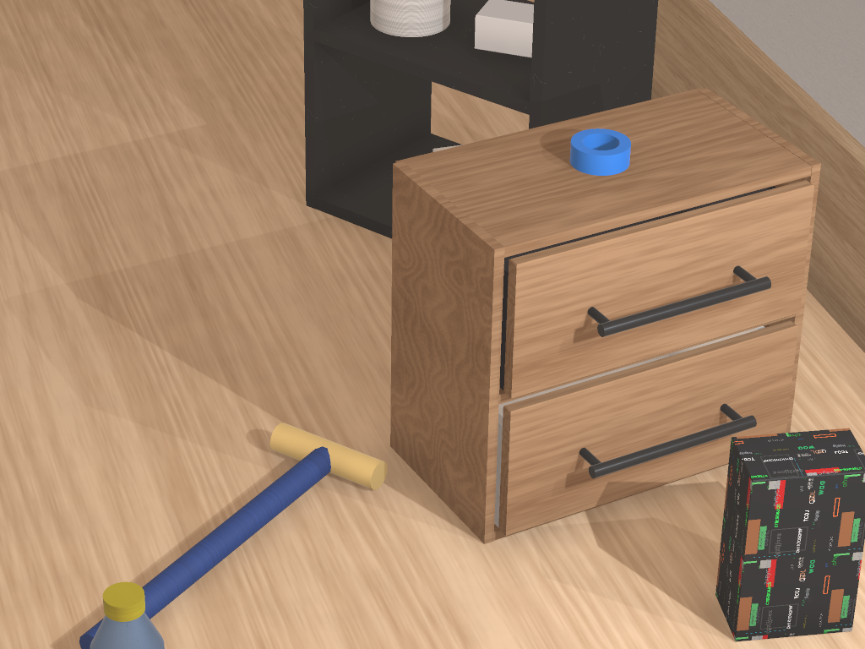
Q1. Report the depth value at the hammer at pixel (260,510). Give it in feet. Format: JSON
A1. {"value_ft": 6.6}

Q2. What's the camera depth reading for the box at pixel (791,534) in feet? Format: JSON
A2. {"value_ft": 6.0}

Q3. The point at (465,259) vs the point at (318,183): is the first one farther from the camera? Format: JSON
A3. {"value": false}

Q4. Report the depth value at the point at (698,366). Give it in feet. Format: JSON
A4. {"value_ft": 6.6}

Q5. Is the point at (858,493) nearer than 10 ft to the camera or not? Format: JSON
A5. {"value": true}

